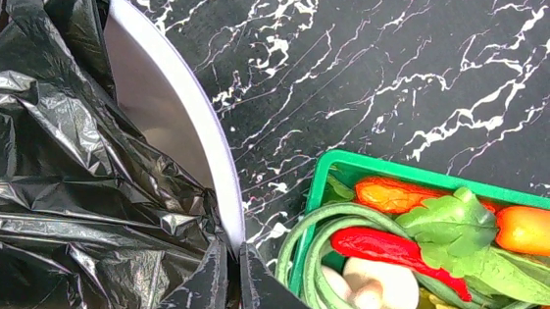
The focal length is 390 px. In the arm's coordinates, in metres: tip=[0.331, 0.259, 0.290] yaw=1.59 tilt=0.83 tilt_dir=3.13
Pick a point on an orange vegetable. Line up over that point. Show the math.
Orange vegetable: at (525, 226)
Spot straight below the gripper: (235, 251)
Gap right in the image ≈ 0.278 m
Gap up in the image ≈ -0.015 m (measured parallel to the ground, though from here the point appears above the landing spot)
Image right, in the arm's axes = (cos(yaw), sin(yaw)) = (cos(1.59), sin(1.59)) = (-0.019, 1.000)
Image up, in the arm's axes = (-sin(yaw), cos(yaw)) = (-1.000, -0.019)
Move = gap right × image right + gap up × image up = 0.278 × (-0.019, 1.000) + (-0.015) × (-1.000, -0.019) = (0.010, 0.278) m
Target = tip + move = (0.331, 0.259) + (0.010, 0.278) = (0.341, 0.537) m
Length of the move = √(0.010² + 0.278²) = 0.278 m
Lined up before moving (within 0.02 m)? 0.278 ≥ 0.02, so no
